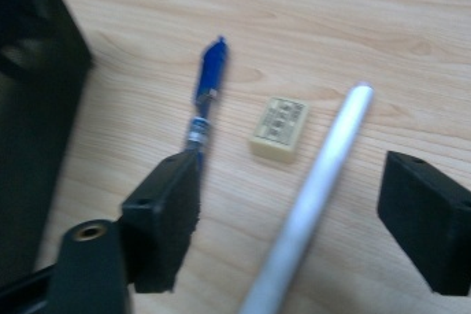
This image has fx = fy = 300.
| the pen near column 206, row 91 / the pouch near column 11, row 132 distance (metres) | 0.09 |
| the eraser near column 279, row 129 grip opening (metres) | 0.02 |
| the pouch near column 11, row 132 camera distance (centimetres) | 12 |
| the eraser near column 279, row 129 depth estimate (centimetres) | 15 |
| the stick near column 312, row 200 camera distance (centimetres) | 13 |
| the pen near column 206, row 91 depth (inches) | 7 |
